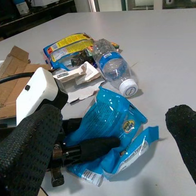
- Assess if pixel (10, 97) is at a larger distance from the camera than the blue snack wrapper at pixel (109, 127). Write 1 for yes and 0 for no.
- 1
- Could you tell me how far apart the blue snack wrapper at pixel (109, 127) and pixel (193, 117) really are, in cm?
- ~13.2 centimetres.
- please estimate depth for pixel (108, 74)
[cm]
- ~30.9 centimetres.
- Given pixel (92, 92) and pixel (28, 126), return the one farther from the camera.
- Pixel (92, 92).
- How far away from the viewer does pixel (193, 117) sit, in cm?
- ~7.8 centimetres.
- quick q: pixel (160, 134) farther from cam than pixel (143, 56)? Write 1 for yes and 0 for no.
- 0
